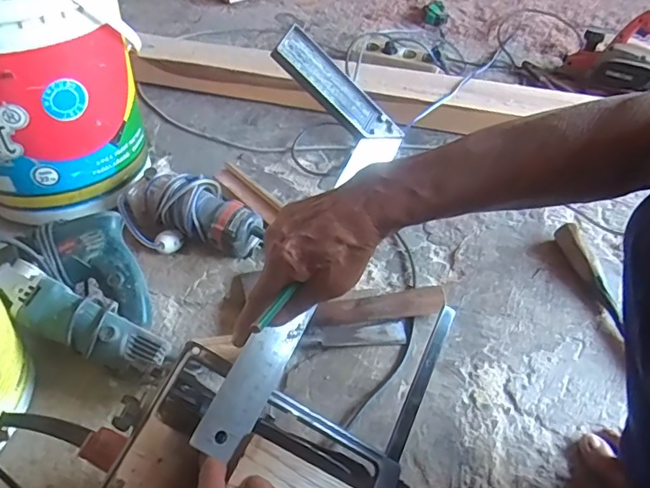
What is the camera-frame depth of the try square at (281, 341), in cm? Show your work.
Edge pixels: (312, 38), (223, 461)
True size parallel to the image plane ≈ 36.1 cm
Size in the image = sqrt((312 - 223)^2 + (461 - 38)^2) = 432 px
Focal length ≈ 530 px
Distance from the camera = focal length * true size / size in the image = 530 * 36.1 / 432 = 44.3 cm
